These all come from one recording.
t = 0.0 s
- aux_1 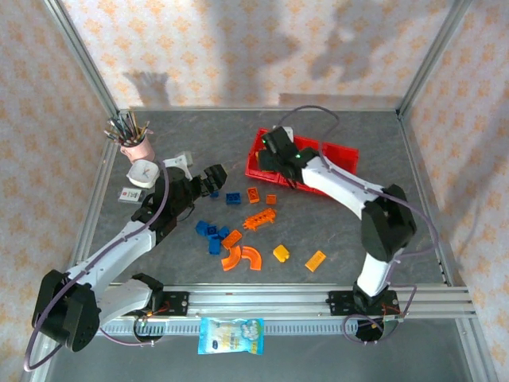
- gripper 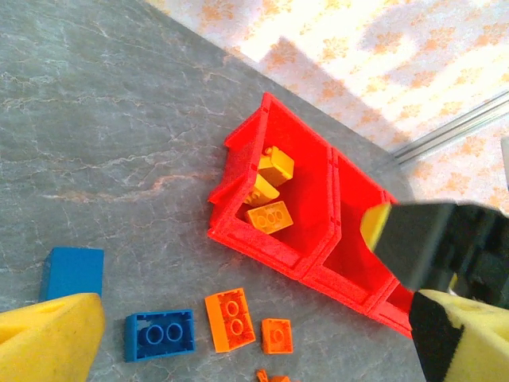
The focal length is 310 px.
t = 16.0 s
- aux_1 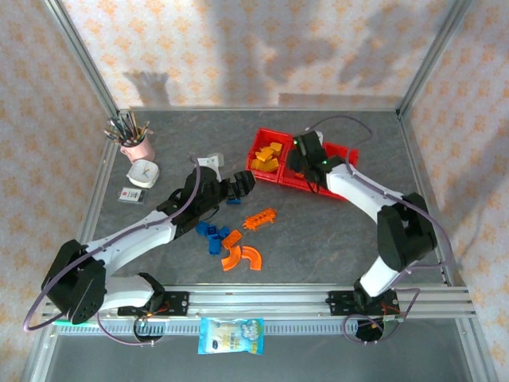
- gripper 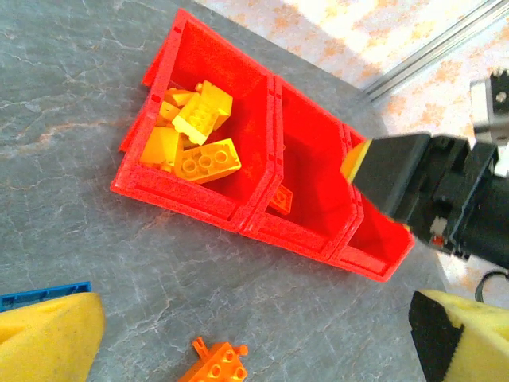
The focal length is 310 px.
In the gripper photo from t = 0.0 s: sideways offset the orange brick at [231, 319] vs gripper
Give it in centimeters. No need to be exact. Left by 2 cm
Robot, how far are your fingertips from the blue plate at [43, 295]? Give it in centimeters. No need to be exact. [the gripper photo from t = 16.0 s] 16 cm
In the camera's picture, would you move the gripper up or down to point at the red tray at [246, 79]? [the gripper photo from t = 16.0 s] Up
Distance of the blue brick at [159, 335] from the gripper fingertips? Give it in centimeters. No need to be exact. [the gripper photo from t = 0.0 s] 17 cm
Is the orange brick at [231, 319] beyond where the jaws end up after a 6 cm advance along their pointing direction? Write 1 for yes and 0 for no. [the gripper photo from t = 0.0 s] 1
